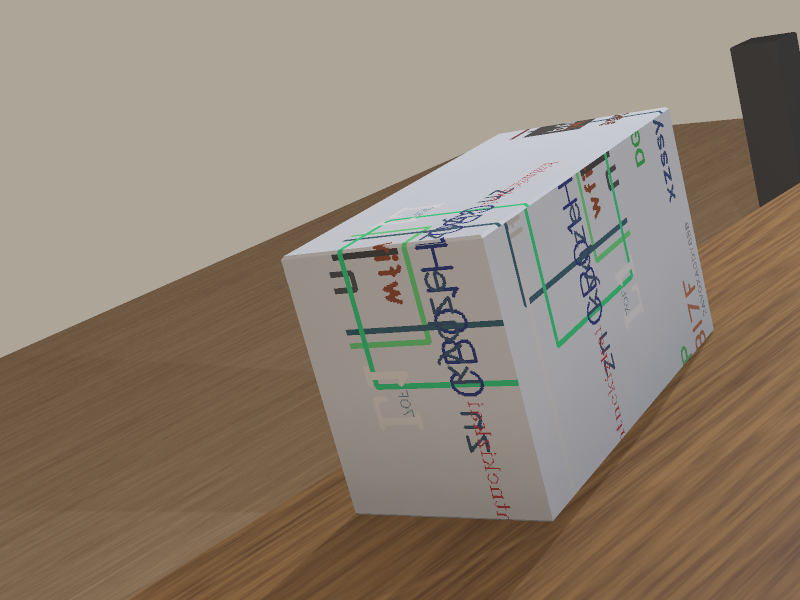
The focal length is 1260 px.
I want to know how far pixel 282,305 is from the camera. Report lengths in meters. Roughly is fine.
4.5 m
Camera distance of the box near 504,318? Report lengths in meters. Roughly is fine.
0.3 m
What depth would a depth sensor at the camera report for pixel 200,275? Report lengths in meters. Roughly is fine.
5.3 m
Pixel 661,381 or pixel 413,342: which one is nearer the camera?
Pixel 413,342
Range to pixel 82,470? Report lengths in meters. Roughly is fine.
3.3 m
